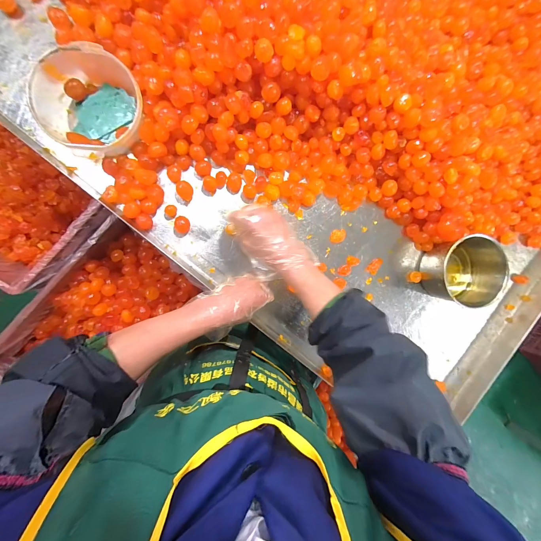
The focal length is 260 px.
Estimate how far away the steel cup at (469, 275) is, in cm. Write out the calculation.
Edge pixels: (417, 269), (509, 269)
Physical size ≈ 20.3 cm
Apparent size = 509 - 417 = 92 px
Depth = focal length * physical size / apparent size = 260 * 20.3 / 92 = 57.4 cm
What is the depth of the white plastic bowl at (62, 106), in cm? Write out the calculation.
Edge pixels: (28, 99), (142, 99)
Physical size ≈ 19.3 cm
Apparent size = 142 - 28 = 114 px
Depth = focal length * physical size / apparent size = 260 * 19.3 / 114 = 44.0 cm
